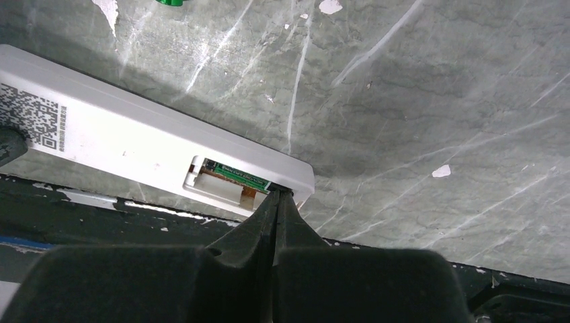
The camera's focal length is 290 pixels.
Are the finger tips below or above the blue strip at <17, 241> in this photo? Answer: above
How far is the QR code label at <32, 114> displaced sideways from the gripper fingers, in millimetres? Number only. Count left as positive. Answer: 99
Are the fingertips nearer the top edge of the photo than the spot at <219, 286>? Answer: yes
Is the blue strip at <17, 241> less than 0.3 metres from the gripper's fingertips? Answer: yes
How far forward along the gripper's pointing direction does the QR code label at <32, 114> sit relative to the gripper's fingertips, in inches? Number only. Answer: 0.3
